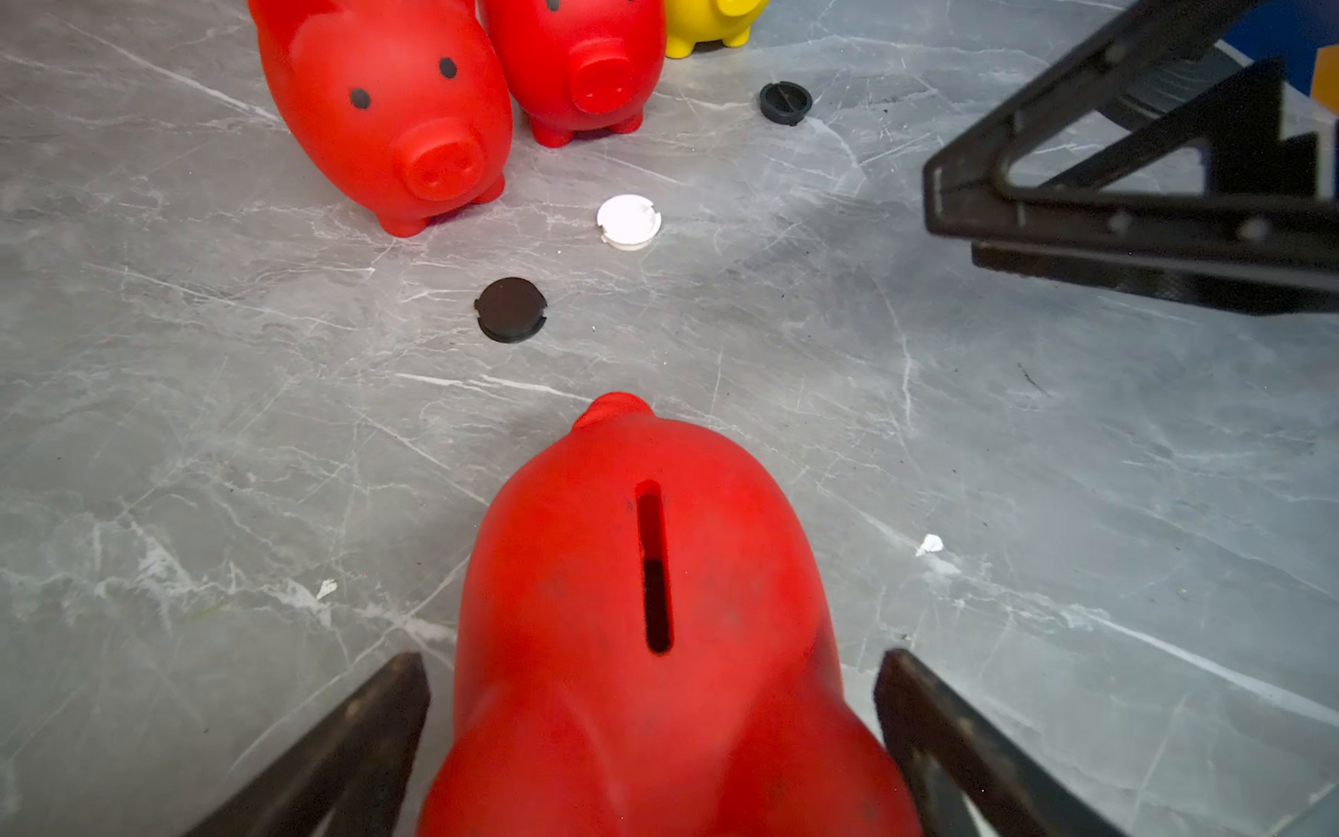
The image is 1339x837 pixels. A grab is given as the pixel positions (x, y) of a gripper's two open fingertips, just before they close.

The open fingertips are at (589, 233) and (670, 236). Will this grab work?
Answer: Yes

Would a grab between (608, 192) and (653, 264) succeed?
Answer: No

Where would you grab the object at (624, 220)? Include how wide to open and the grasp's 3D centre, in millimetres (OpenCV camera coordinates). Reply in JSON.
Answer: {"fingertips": [[581, 226], [679, 227]], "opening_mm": 56, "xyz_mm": [-14, -99, 269]}

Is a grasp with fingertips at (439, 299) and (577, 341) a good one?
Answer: No

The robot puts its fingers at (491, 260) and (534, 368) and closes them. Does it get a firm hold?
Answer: No

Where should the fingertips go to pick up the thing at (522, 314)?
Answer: [[457, 322], [562, 298]]

